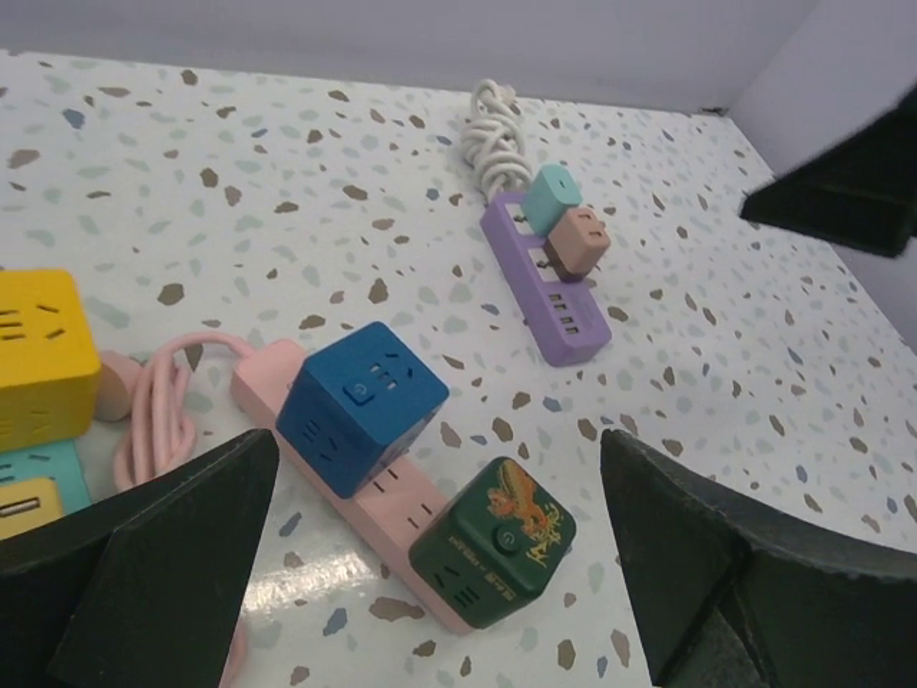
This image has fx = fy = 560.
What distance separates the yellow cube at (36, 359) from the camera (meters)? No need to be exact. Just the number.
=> 0.23
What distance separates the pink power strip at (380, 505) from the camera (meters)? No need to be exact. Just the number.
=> 0.31
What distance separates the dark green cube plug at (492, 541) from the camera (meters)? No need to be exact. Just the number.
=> 0.26
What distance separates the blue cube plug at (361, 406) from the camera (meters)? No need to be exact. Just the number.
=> 0.27
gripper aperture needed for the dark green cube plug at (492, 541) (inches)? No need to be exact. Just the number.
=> 3
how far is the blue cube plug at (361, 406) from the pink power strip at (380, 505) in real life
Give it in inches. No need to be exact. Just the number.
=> 3
